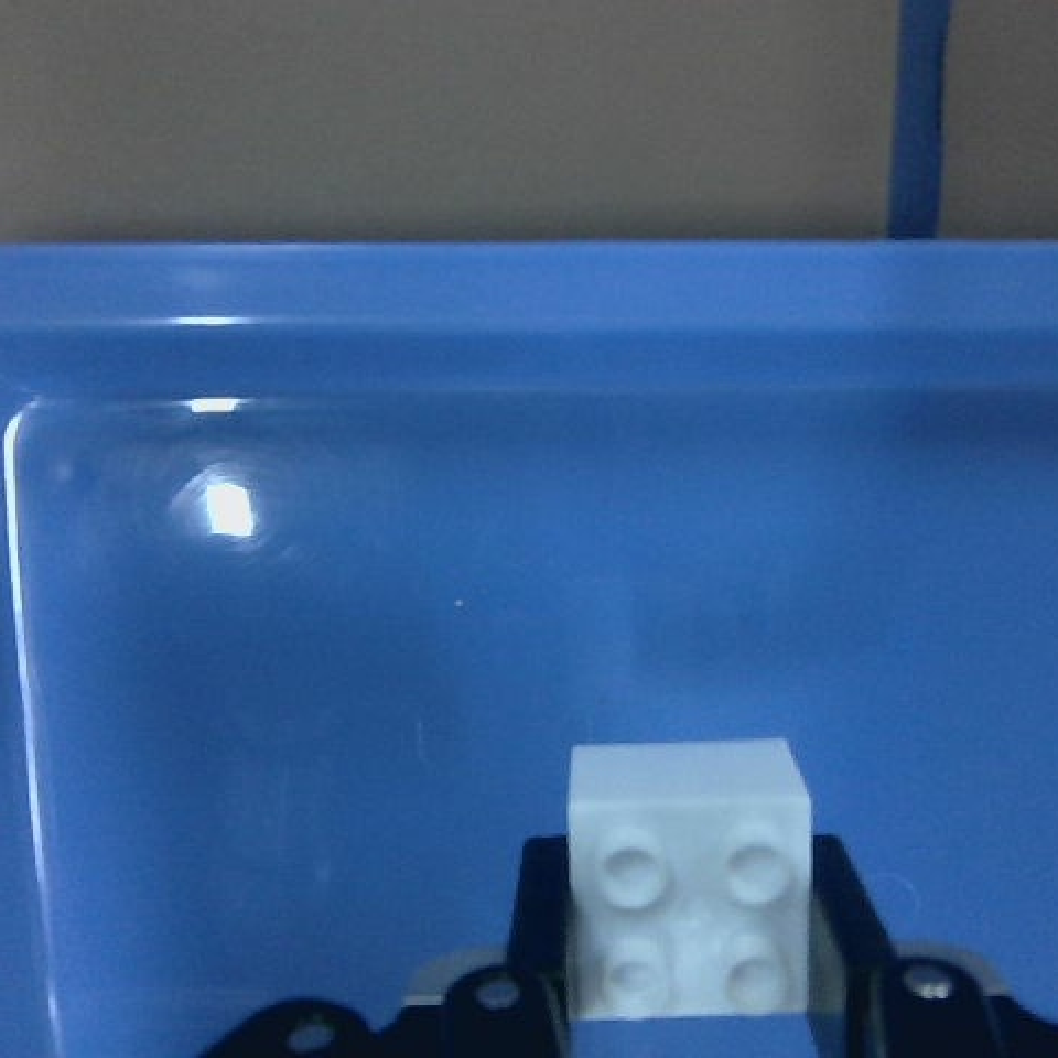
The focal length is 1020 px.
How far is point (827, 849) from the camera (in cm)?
14.9
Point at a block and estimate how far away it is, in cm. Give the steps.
Location: (691, 832)
Edges: (689, 743), (689, 1015)
Size in pixels = 1015 − 743 = 272 px
Real size ≈ 3.7 cm
Depth = focal length × real size / size in pixels = 1020 × 3.7 / 272 = 13.9 cm
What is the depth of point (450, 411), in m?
0.18
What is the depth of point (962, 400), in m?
0.18
